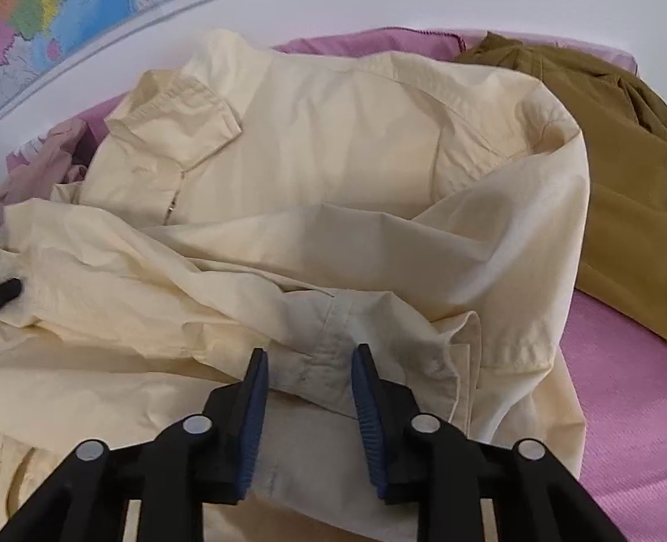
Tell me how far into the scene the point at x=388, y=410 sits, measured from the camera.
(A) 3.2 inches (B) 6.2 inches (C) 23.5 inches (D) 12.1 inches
(A) 3.2 inches
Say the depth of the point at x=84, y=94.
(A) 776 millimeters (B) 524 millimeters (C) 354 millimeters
(C) 354 millimeters
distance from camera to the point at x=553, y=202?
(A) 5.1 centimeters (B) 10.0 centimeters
(B) 10.0 centimeters
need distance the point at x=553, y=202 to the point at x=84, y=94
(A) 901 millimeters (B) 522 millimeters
(B) 522 millimeters
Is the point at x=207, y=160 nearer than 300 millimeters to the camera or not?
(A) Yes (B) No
(A) Yes
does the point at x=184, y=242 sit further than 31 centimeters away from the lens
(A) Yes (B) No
(B) No
